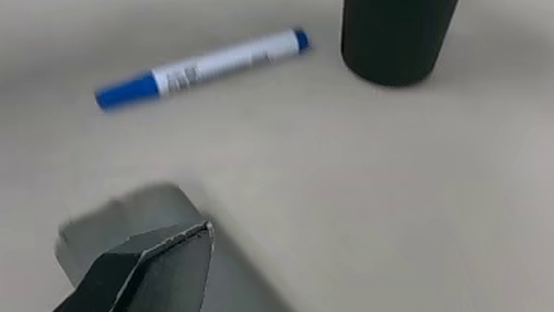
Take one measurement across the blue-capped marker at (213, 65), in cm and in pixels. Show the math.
Physical size ≈ 12.6 cm
Edge pixels: (97, 101), (305, 37)
Size in pixels = √((305 − 97)² + (101 − 37)²) = 218 px
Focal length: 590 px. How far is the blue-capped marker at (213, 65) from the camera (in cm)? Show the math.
Depth = focal length × physical size / size in pixels = 590 × 12.6 / 218 = 34.1 cm
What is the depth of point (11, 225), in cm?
26.8
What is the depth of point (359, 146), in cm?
31.7
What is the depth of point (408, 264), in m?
0.274
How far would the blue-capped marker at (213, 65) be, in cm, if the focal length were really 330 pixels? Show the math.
Depth = focal length × physical size / size in pixels = 330 × 12.6 / 218 = 19.1 cm
